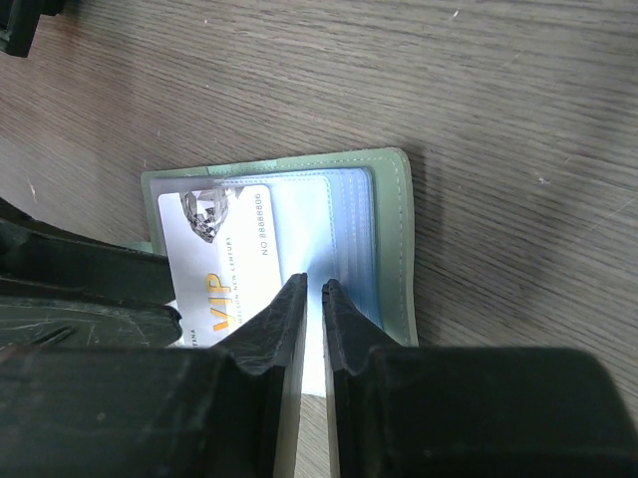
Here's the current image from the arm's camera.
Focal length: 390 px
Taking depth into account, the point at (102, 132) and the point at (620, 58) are 246 millimetres apart.
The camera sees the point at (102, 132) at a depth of 232 millimetres.
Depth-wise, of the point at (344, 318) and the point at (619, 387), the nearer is the point at (619, 387).
